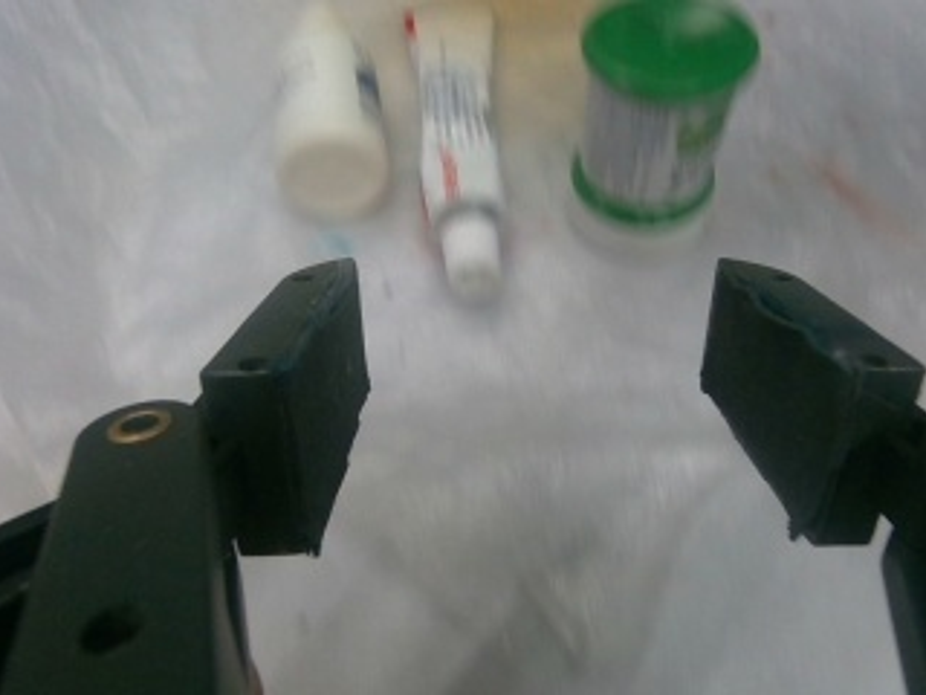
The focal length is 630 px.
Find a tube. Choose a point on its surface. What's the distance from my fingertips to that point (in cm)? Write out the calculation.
Where the fingertips would meet: at (531, 320), depth ≈ 10.8 cm
Tube: at (449, 30), depth ≈ 21.8 cm
Forward = object depth - fingertip depth = 21.8 - 10.8 = 11.0 cm
Right of the fingertips ≈ -2.4 cm
Down from the fingertips ≈ -10.6 cm
Total distance = √(forward² + right² + down²) = √(11.0² + (-2.4)² + (-10.6)²) = 15.5 cm
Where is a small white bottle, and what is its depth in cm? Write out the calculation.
Location: (331, 120)
Opposite edges: (279, 114), (380, 106)
Size in the image = √((380 - 279)² + (114 - 106)²) = 101 px
True size ≈ 2.8 cm
Depth = focal length × true size / size in the image = 630 × 2.8 / 101 = 17.5 cm
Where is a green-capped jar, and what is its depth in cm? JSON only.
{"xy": [672, 50], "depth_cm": 13.9}
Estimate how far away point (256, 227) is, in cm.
18.0
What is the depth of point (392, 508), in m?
0.139
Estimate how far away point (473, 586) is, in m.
0.131
